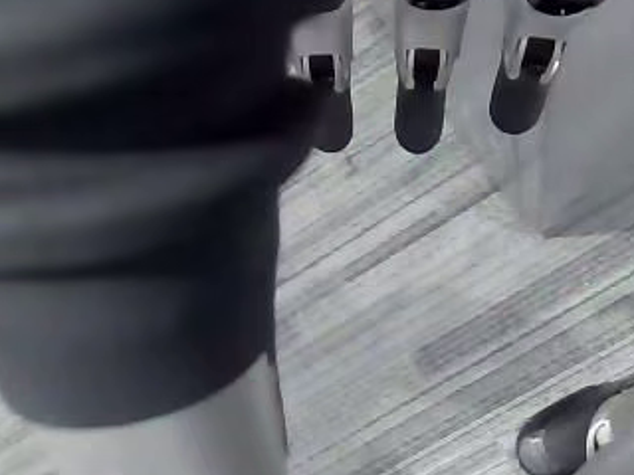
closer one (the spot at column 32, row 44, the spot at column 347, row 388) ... spot at column 32, row 44
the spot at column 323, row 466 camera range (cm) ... 63.0
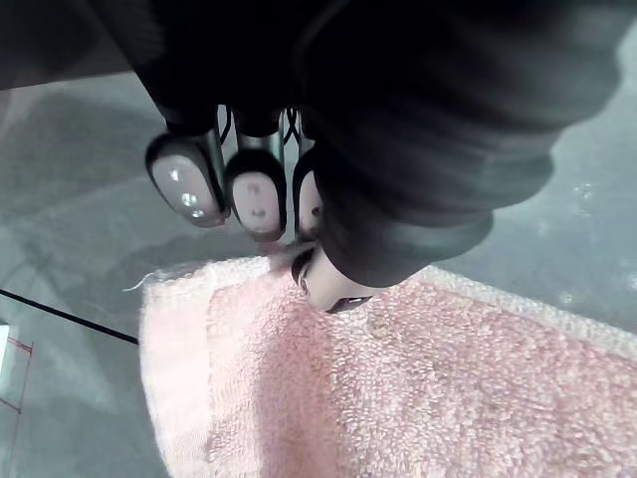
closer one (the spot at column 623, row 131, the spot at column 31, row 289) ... spot at column 623, row 131
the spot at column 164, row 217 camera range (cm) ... 21.5
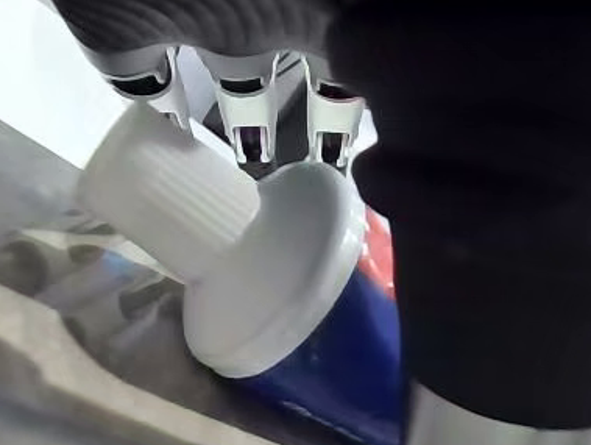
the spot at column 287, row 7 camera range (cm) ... 7.0
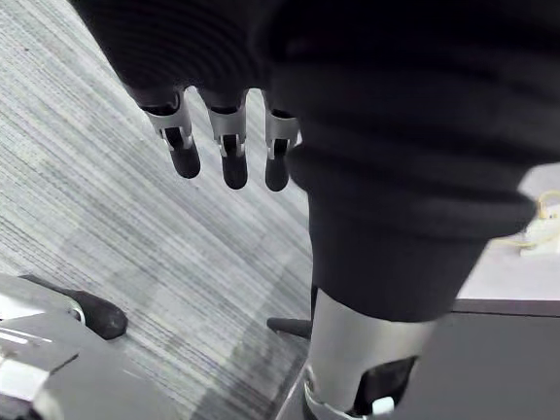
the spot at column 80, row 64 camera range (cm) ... 57.7
